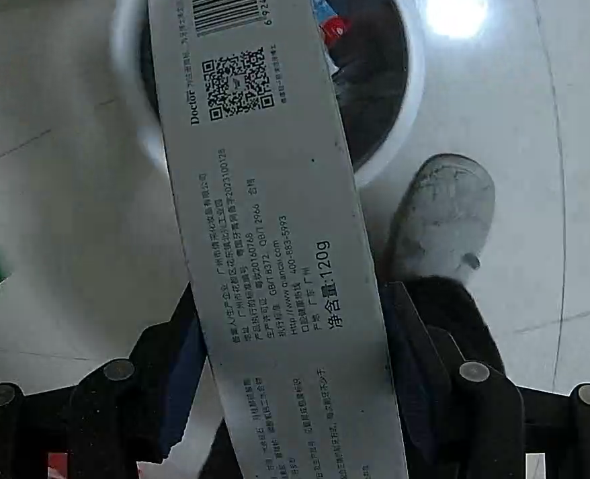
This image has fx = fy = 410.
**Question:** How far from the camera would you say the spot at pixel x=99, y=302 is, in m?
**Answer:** 0.846

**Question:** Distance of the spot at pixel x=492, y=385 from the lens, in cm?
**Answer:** 7.0

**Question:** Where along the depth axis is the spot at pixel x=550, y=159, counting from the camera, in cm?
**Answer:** 49.2

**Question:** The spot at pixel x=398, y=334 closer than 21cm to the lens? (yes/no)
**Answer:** yes

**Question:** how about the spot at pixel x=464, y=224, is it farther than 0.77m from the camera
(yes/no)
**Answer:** no

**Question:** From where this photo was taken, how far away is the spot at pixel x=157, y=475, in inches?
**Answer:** 52.0

